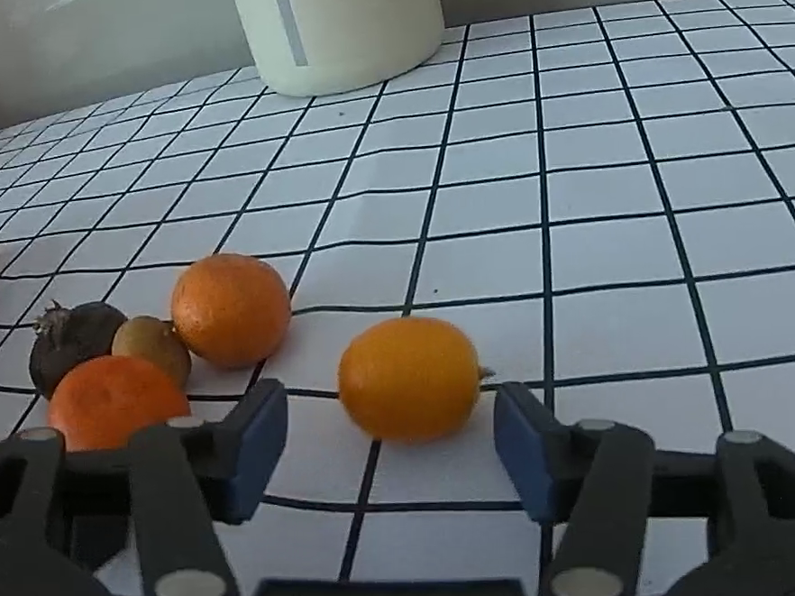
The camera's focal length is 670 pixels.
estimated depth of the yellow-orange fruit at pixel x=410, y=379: 146 mm
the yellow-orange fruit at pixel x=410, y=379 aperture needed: 34 mm
